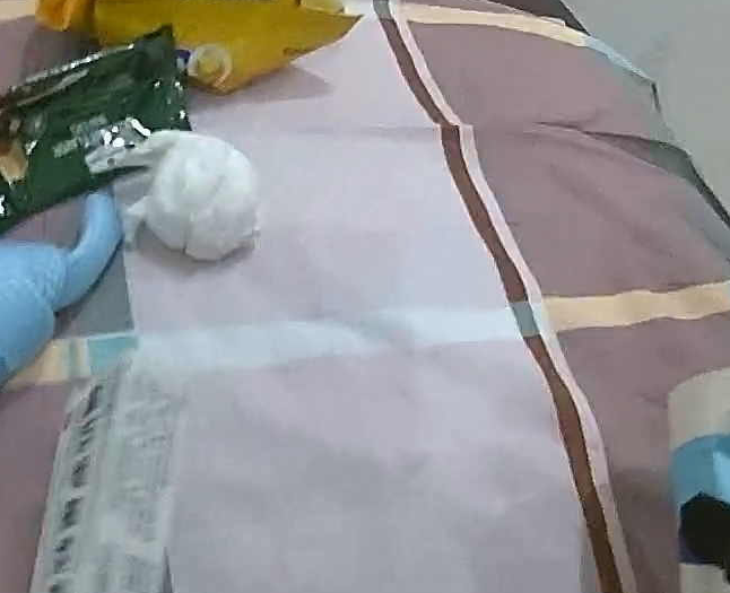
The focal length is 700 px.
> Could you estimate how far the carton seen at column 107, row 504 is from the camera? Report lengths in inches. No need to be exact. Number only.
5
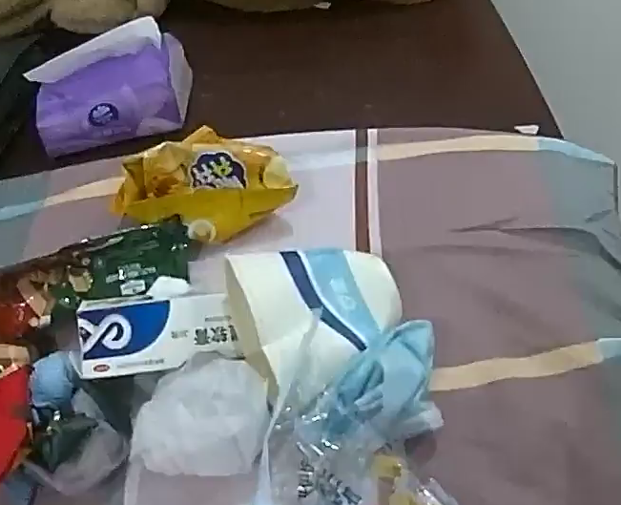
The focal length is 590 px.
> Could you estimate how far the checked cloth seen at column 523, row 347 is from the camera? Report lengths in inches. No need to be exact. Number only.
13
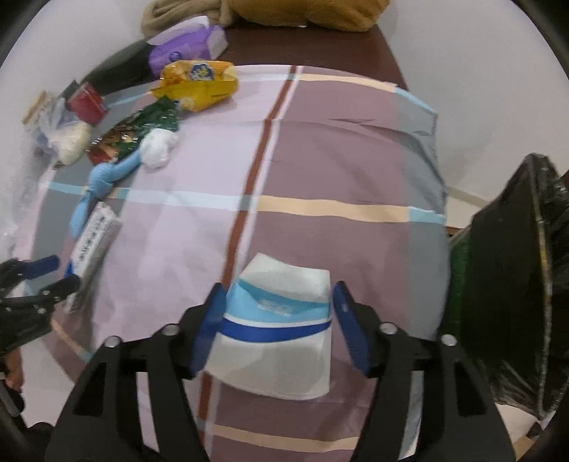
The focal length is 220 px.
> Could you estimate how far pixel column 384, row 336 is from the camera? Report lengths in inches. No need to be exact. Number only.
3
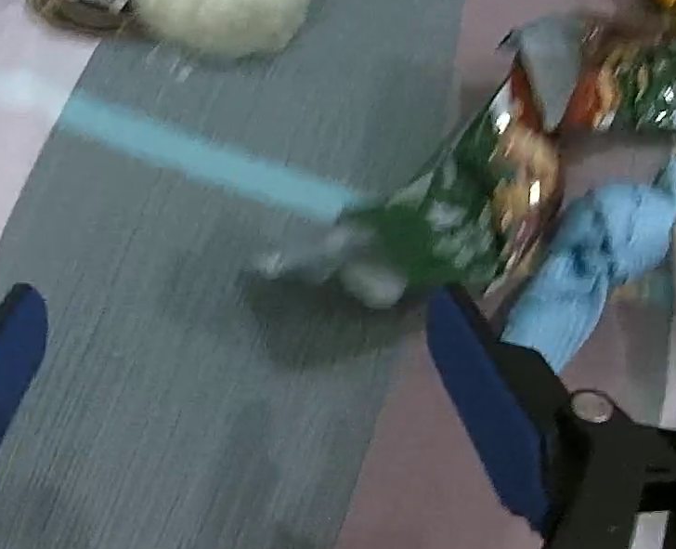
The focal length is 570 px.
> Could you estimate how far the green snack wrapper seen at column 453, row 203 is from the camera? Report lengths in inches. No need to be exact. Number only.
7
